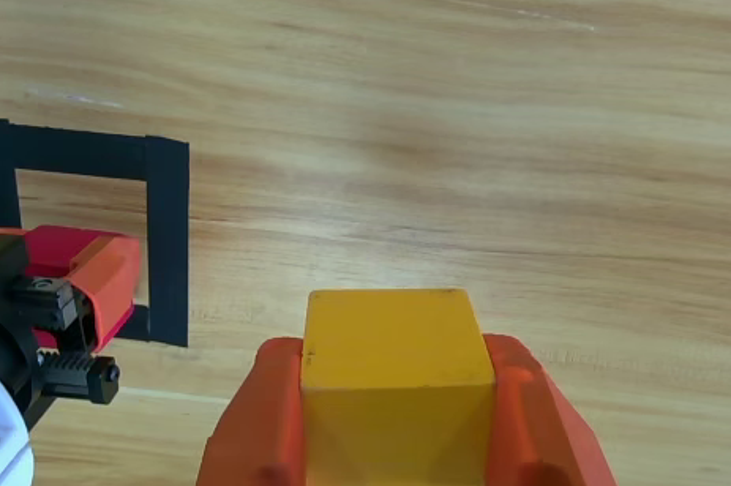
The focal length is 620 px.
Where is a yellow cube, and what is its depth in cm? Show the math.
Position in the image: (400, 381)
Edge pixels: (303, 402), (493, 399)
Apparent span = sqrt((493 - 303)**2 + (402 - 399)**2) = 190 px
Real span ~ 3.9 cm
Depth = focal length * real span / apparent span = 620 * 3.9 / 190 = 12.7 cm
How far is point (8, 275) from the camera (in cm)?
19.6
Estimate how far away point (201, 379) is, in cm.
32.4
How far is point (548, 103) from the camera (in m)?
0.265
